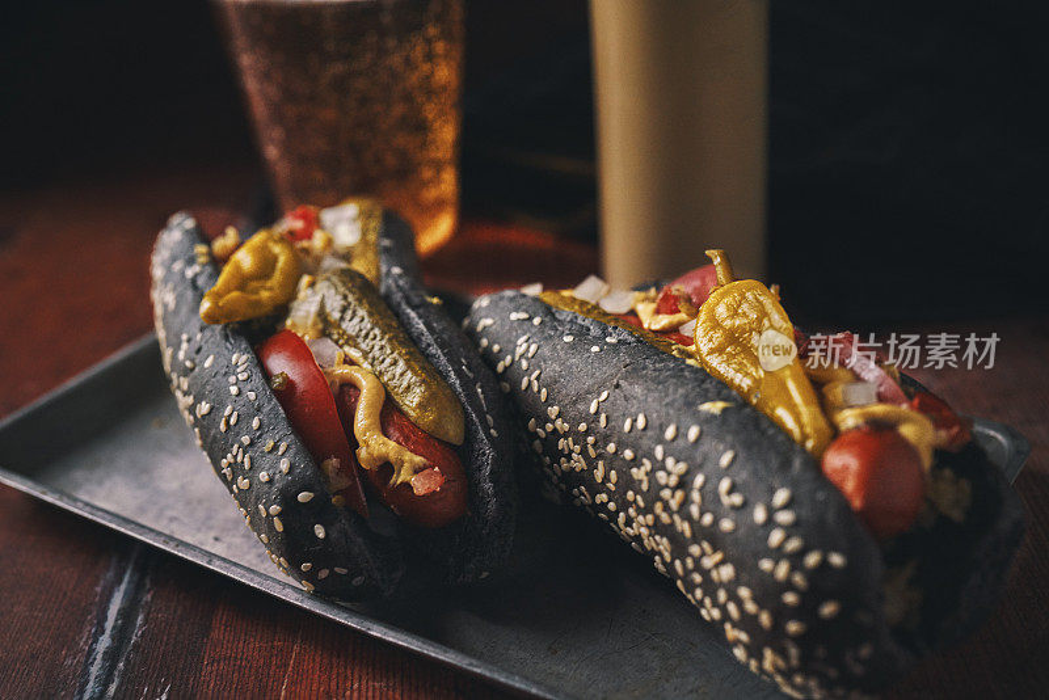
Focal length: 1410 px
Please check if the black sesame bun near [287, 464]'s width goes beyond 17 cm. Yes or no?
no
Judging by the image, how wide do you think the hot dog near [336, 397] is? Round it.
In reality, the hot dog near [336, 397] is 7 cm wide.
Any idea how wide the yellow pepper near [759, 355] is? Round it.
The real-world width of the yellow pepper near [759, 355] is close to 2 cm.
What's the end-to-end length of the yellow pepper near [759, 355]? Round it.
Based on the photo, the length of the yellow pepper near [759, 355] is estimated at 6 cm.
